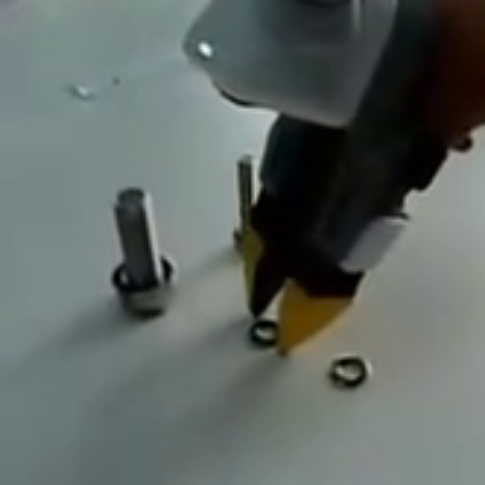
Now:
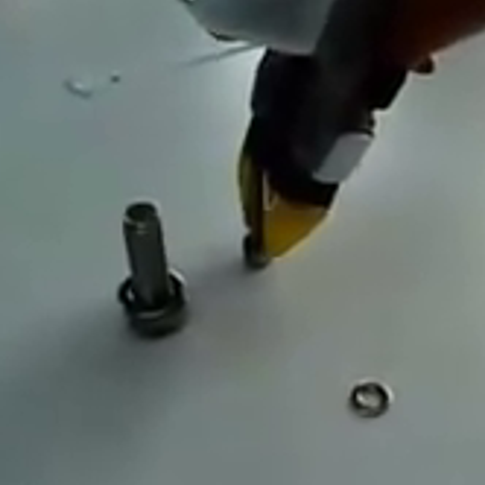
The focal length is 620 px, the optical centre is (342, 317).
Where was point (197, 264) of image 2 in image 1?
[189, 255]
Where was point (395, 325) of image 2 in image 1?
[376, 309]
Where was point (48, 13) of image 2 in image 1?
[53, 20]
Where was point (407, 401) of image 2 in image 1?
[387, 384]
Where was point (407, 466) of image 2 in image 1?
[382, 439]
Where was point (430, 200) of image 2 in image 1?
hidden
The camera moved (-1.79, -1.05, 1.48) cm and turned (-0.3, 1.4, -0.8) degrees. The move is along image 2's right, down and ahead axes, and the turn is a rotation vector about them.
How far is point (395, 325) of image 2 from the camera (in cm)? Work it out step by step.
In image 1: (376, 309)
Lens distortion: small
Without the rotation = (376, 309) rotated by (0.3, -1.4, 0.8) degrees = (361, 306)
Parallax in x = 361 − 395 = -34 px
Pixels from centre = 361 − 342 = 19 px
Depth = (focal length × move right − pixels from centre × move ahead) / parallax = (620 × (-1.79) − 19 × 1.48) / (-34) = (-1109.8 − 28.12) / (-34) = -1137.92 / (-34) = 33.5 cm
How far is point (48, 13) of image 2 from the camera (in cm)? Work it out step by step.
In image 1: (53, 20)
Lens distortion: too large to triangulate
Depth ≈ 74.9 cm
